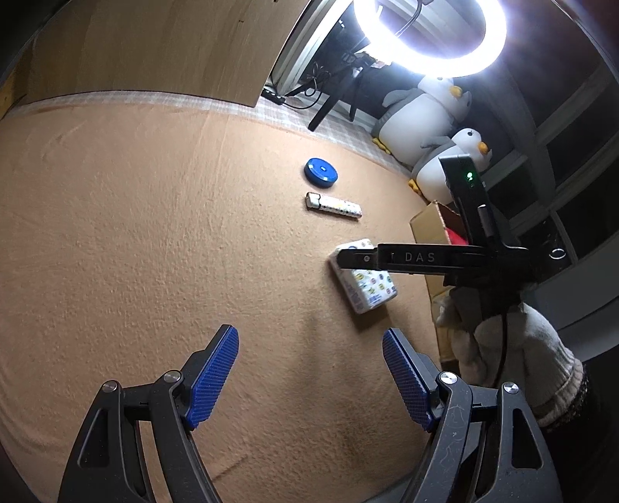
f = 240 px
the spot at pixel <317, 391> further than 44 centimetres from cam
no
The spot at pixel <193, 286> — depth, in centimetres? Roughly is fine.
Roughly 19 centimetres from the viewpoint.
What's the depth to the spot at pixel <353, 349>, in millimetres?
233 millimetres from the camera.
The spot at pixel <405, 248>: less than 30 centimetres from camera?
yes
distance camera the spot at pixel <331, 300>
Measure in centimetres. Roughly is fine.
It's 25 centimetres away.
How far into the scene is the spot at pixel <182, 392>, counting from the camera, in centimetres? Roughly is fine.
7 centimetres from the camera.
